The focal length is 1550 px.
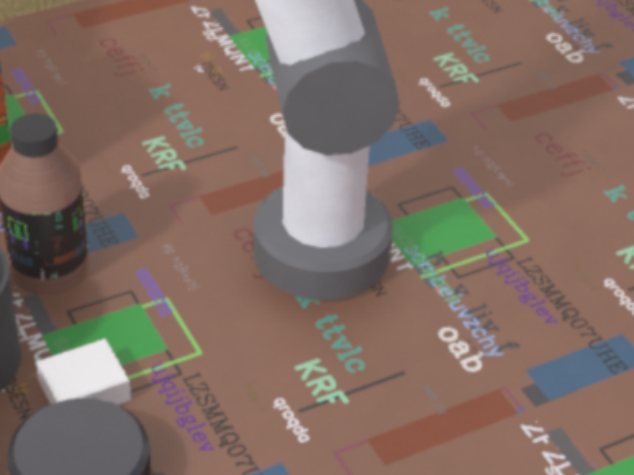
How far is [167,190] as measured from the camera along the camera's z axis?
1.16 m

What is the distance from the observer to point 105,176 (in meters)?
1.17

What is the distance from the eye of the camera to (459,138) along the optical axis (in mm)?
1217

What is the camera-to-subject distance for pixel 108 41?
4.252 feet

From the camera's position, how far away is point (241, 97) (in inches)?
49.07

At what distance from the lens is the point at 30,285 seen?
3.514 ft

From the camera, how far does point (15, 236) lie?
41.12 inches

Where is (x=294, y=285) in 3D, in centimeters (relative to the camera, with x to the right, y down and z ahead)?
(-1.6, 3.3, 107.1)

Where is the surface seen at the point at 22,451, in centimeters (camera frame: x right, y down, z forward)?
(-17.7, 12.8, 92.7)

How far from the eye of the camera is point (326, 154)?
3.269ft

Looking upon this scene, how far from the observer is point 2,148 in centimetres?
110.1
